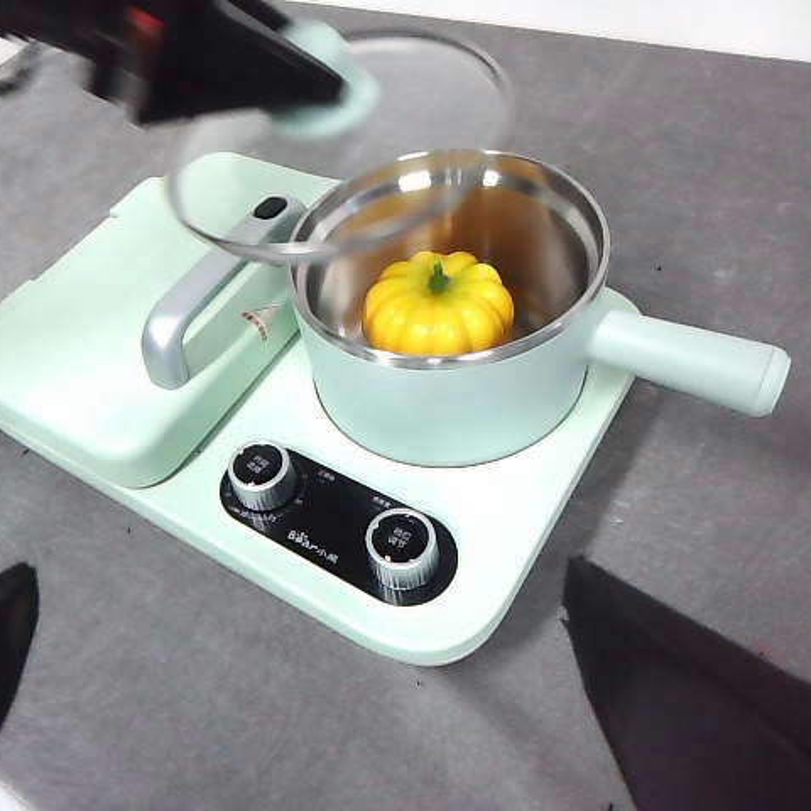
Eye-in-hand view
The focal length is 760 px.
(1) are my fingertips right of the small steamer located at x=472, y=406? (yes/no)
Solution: No
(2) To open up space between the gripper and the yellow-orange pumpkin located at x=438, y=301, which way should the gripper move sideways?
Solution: Left
